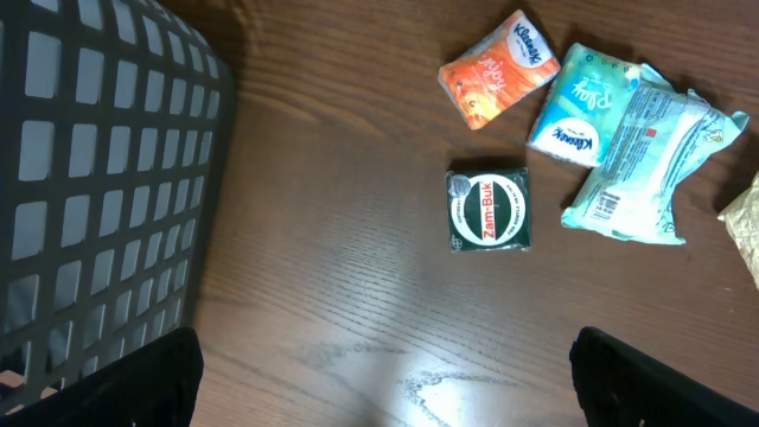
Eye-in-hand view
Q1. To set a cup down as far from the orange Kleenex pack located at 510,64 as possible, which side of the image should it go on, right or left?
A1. left

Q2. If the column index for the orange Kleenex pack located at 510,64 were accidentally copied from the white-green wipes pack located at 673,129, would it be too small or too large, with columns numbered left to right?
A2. too large

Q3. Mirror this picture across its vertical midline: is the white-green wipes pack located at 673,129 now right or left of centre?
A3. left

